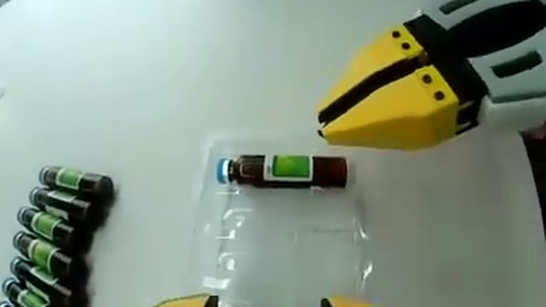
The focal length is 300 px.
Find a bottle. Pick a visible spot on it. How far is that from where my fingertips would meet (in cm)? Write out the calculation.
Where the fingertips would meet: pixel (258, 292), depth ≈ 12.4 cm
Bottle: pixel (258, 171), depth ≈ 16.6 cm
Forward = object depth - fingertip depth = 16.6 - 12.4 = 4.2 cm
Right of the fingertips ≈ -0.1 cm
Down from the fingertips ≈ -5.4 cm
Total distance = √(forward² + right² + down²) = √(4.2² + (-0.1)² + (-5.4)²) = 6.8 cm
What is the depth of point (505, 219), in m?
0.143
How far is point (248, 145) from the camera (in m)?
0.192
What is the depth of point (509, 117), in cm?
8.7
